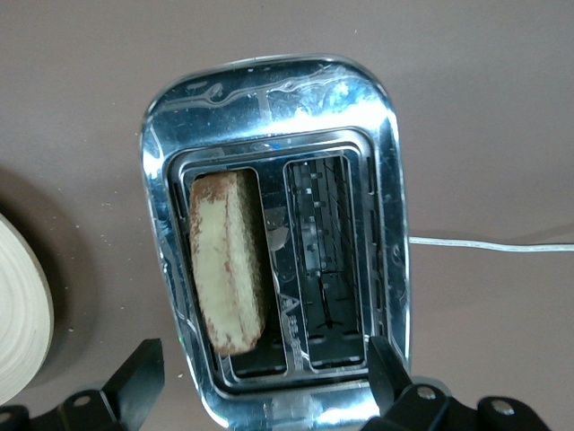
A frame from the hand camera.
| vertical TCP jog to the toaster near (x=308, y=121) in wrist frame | 4 inches up |
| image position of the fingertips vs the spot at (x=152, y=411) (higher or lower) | higher |
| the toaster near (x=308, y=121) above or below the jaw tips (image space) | above |
